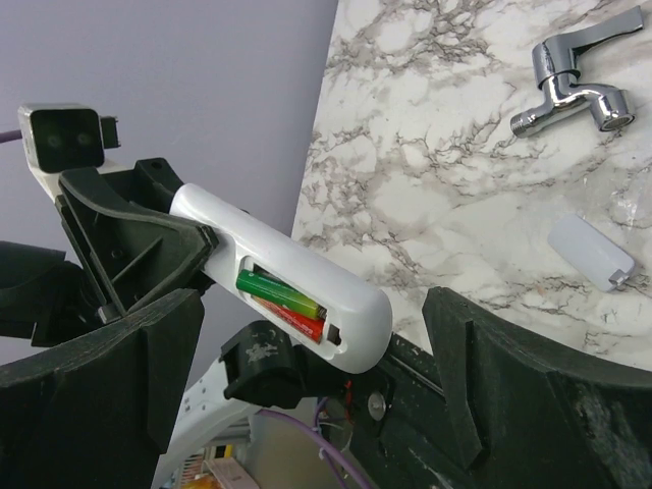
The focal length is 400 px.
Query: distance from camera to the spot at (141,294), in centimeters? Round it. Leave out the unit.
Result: 23
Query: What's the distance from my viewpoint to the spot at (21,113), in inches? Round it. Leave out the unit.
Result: 10
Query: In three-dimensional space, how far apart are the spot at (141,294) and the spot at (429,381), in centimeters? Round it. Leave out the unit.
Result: 28
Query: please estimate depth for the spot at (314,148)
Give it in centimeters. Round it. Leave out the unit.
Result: 67
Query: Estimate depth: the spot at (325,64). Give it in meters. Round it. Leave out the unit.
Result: 0.72
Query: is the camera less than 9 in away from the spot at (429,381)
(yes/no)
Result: No
